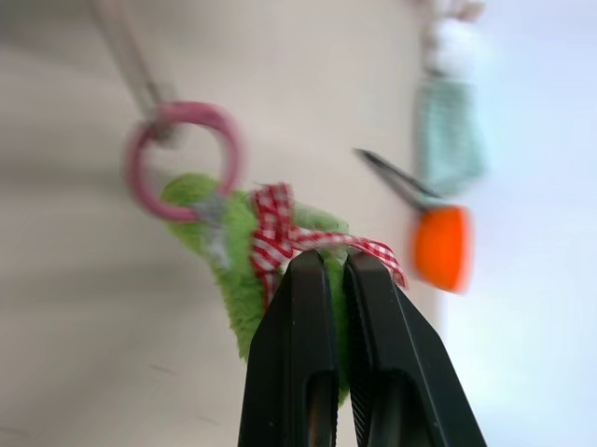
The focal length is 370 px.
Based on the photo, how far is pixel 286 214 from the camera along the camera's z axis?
100mm

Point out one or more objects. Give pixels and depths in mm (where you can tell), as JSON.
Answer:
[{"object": "pink ring", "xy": [182, 158]}, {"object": "green plush keychain", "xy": [237, 261], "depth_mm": 92}, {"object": "red-and-white checked ribbon", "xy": [298, 238], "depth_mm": 97}]

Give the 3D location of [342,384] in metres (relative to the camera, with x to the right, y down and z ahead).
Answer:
(0.010, 0.032, 0.073)

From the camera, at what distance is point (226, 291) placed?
0.093 meters

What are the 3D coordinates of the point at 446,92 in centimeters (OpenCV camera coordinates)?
(18.6, -16.0, 44.6)

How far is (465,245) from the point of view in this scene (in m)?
0.425

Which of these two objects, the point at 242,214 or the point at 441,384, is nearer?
the point at 441,384

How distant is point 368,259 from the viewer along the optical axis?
3.28 inches

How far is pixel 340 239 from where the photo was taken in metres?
0.098

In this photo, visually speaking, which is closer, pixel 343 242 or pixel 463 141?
pixel 343 242

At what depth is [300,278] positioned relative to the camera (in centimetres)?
7.5

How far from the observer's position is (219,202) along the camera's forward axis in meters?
0.098

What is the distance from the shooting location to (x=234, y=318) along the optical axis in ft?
0.301

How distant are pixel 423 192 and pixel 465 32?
0.735 feet

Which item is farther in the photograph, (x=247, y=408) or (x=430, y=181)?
(x=430, y=181)

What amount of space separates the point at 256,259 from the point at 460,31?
0.521m

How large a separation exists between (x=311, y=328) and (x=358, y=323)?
0.010 metres

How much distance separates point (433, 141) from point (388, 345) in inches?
16.79
